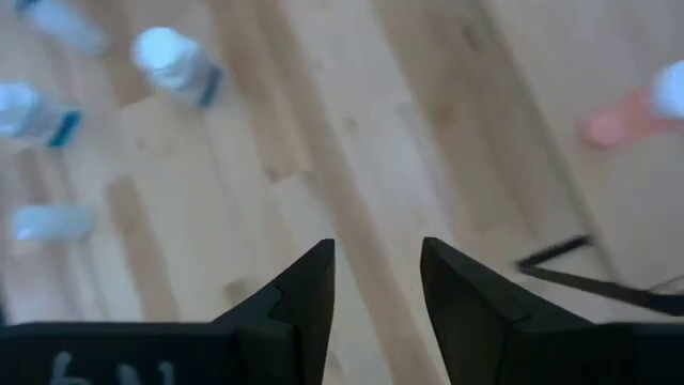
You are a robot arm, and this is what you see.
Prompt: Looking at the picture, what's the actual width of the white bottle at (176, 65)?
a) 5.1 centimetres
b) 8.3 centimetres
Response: a

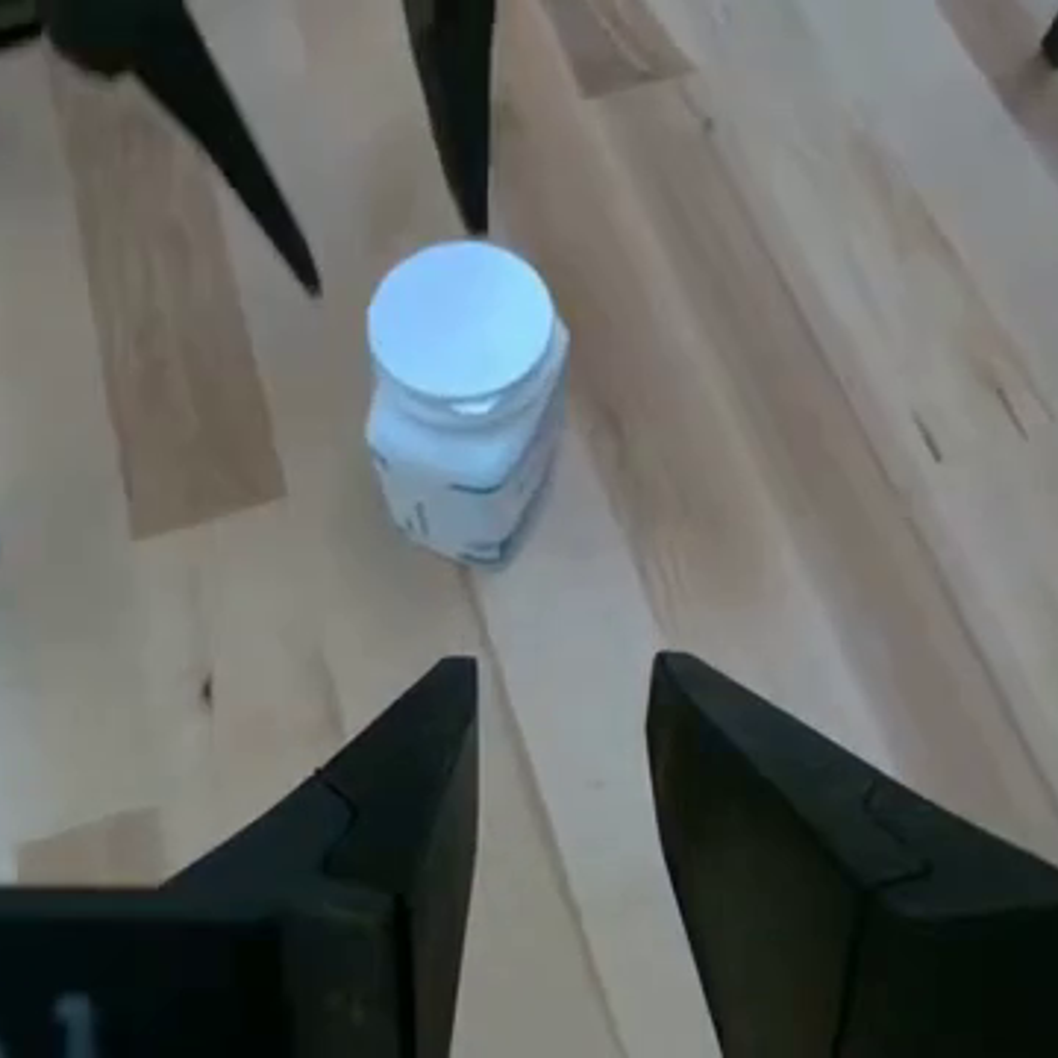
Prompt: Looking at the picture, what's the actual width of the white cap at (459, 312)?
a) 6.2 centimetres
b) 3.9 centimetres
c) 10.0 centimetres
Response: b

